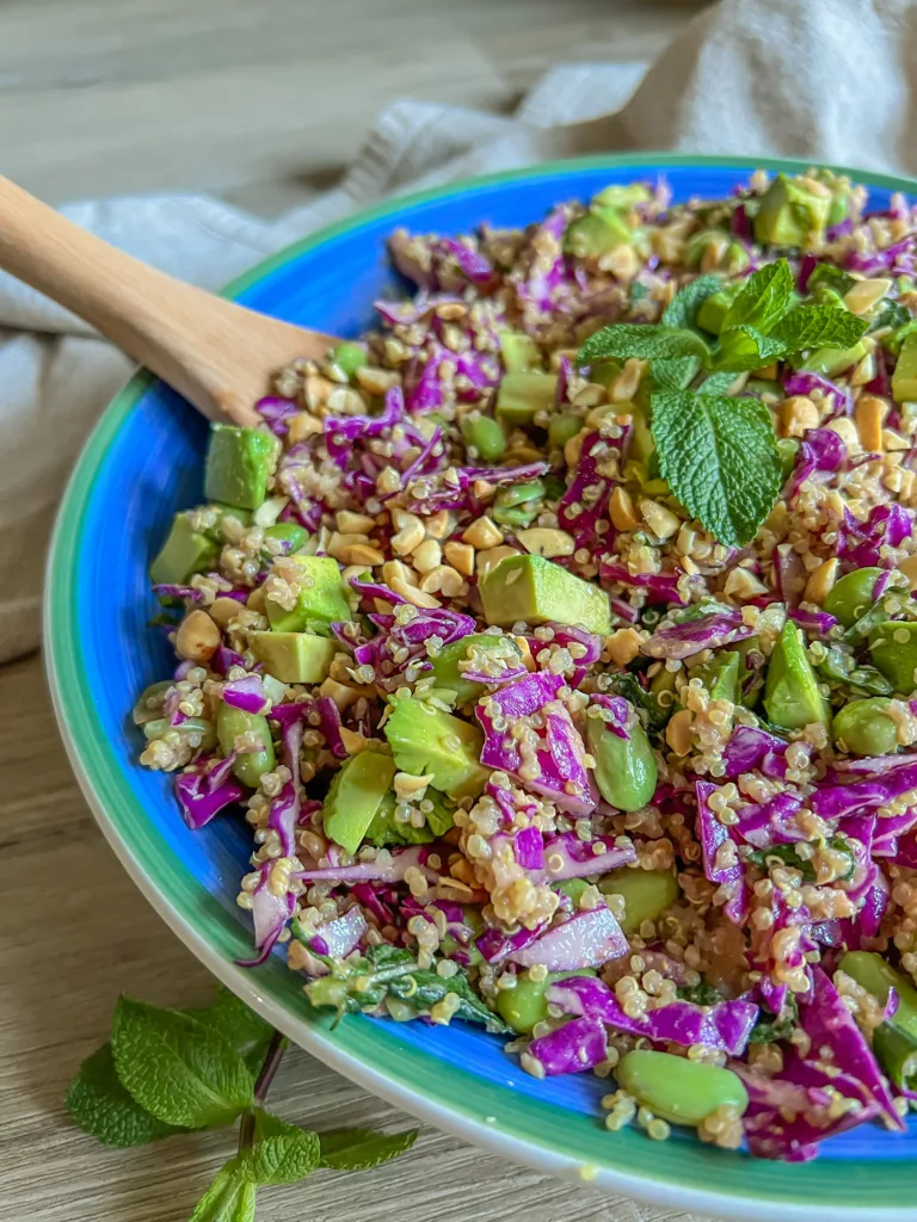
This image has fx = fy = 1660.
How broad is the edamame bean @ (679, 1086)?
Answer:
~0.3 inches
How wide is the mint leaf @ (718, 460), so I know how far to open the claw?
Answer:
~0.7 inches
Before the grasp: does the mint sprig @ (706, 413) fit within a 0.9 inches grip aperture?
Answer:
no
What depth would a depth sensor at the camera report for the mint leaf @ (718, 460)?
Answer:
~9.2 inches
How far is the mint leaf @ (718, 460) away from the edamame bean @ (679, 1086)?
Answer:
~3.4 inches
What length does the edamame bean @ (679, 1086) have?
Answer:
~0.6 inches
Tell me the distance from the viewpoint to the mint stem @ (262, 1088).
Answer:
~8.9 inches
